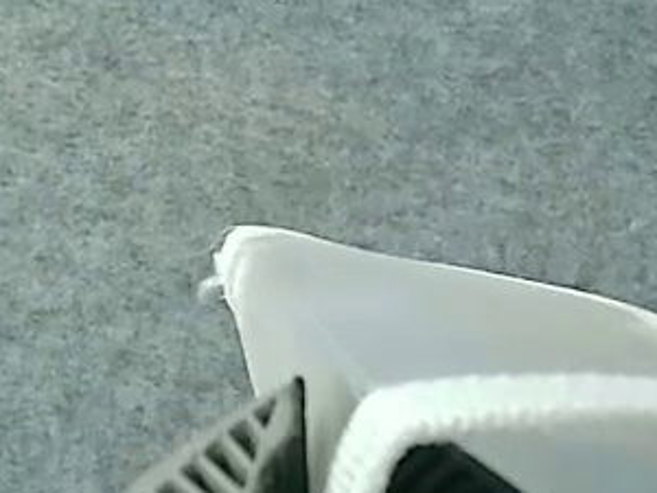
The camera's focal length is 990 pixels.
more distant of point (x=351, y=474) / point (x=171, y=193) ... point (x=171, y=193)
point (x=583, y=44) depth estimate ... 0.482 m
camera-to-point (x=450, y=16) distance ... 0.488 m
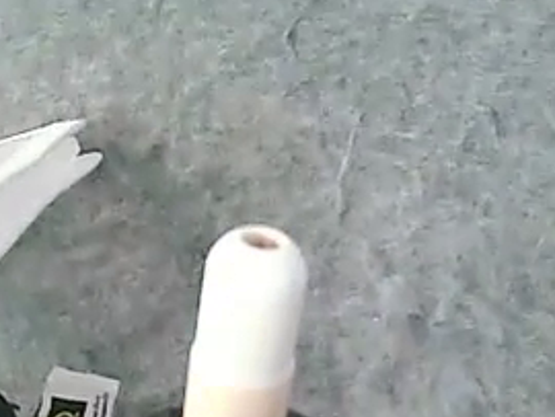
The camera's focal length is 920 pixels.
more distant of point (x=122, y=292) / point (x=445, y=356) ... point (x=122, y=292)
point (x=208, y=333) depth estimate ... 0.119 m
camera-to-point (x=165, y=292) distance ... 0.355 m
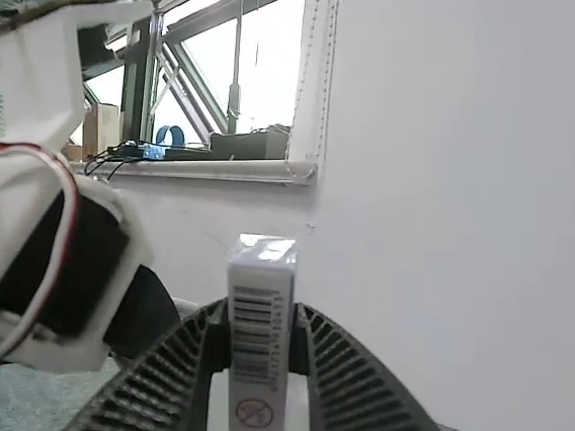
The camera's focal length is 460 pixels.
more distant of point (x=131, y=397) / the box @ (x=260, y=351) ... the box @ (x=260, y=351)
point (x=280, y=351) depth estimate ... 0.124 m
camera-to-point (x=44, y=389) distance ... 0.451 m
